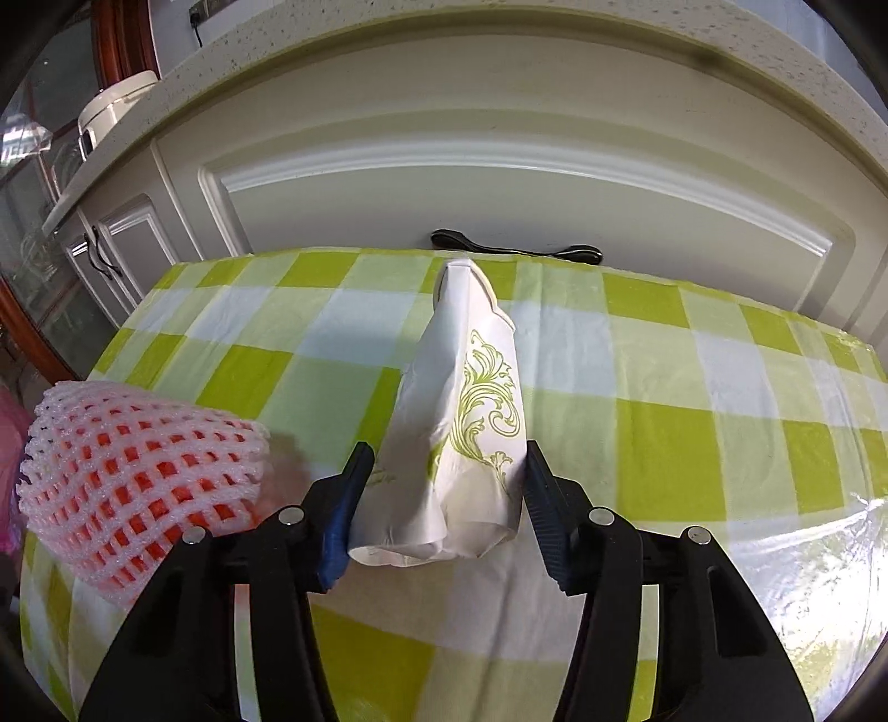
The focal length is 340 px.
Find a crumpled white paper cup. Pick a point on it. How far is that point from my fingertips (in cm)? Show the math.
Where the fingertips would meet: pixel (450, 461), depth ≈ 12.9 cm
Crumpled white paper cup: pixel (460, 421), depth ≈ 9.6 cm
Forward = object depth - fingertip depth = 9.6 - 12.9 = -3.3 cm
Right of the fingertips ≈ 0.3 cm
Down from the fingertips ≈ -2.1 cm
Distance = √(forward² + right² + down²) = √((-3.3)² + 0.3² + (-2.1)²) = 3.9 cm
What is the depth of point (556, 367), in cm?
15.8
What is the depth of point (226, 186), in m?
0.249
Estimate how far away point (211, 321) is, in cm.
21.0
